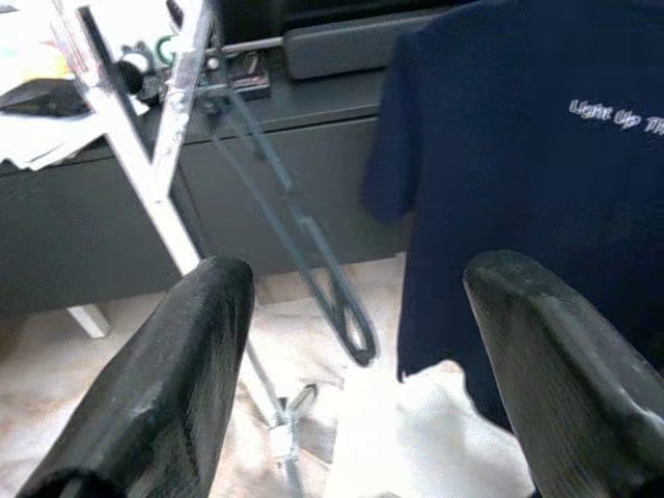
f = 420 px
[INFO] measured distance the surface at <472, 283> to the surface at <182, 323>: 0.065 m
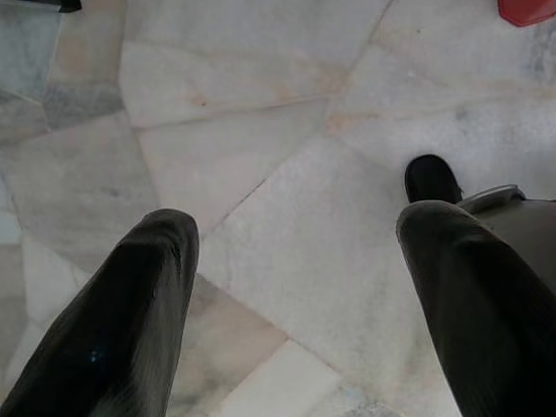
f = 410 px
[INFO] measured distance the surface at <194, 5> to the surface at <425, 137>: 0.425 m
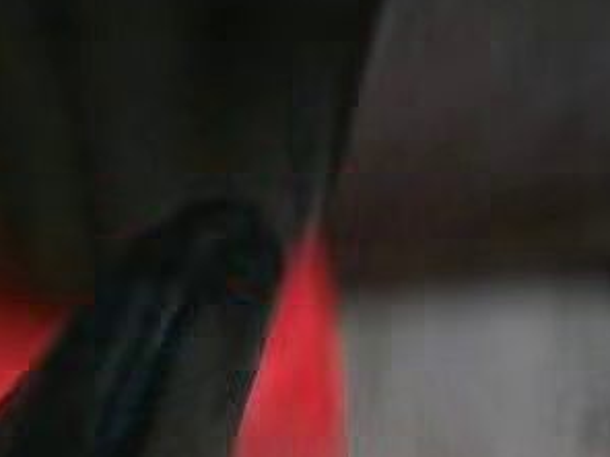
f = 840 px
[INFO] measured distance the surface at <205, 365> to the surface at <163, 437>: 0.010 m
